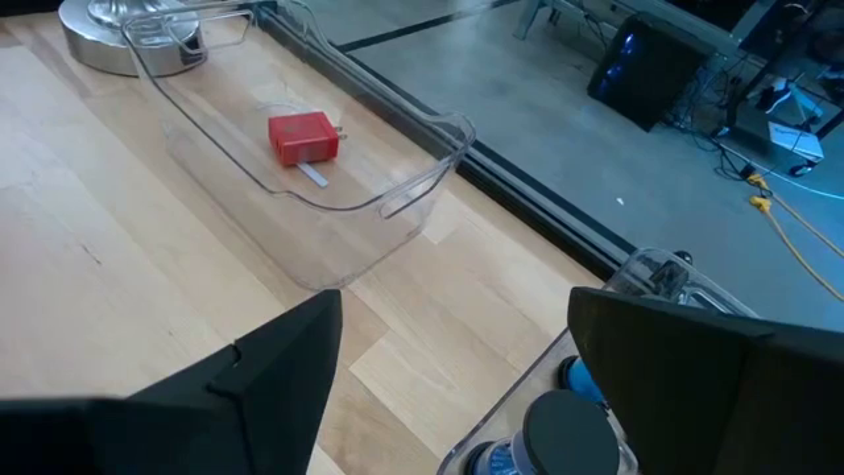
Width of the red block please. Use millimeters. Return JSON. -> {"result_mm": 63}
